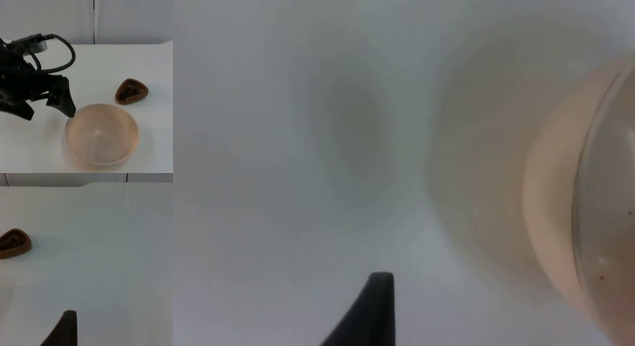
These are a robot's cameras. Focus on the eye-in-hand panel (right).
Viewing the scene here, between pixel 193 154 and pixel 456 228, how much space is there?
11.9cm

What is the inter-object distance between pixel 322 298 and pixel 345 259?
19 mm

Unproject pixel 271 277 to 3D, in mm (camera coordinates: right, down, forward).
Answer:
(-56, 40, 184)

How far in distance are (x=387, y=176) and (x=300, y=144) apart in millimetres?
40

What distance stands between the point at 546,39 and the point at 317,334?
0.176 meters

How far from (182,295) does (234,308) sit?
0.066ft

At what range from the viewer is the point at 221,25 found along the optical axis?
0.553 ft

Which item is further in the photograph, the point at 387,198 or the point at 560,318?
the point at 560,318

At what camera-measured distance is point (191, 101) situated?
6.59 inches

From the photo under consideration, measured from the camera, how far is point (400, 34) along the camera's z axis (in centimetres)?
19.1

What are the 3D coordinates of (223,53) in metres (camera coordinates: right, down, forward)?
(-0.070, -0.048, 0.170)

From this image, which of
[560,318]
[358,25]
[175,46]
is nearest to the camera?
[175,46]

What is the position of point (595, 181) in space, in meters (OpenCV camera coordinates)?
(0.097, 0.000, 0.230)

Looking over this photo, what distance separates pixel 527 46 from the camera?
217 millimetres

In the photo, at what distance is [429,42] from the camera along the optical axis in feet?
0.645

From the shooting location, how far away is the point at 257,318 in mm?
184

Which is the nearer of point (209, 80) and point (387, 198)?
point (209, 80)

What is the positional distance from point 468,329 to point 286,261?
0.098m

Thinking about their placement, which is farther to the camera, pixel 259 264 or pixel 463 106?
pixel 463 106

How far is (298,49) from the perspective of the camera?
179 mm

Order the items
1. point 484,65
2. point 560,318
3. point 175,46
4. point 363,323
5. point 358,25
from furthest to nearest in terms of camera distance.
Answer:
point 560,318 → point 484,65 → point 358,25 → point 175,46 → point 363,323

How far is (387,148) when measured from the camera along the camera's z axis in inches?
7.68

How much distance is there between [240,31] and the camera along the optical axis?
171 mm
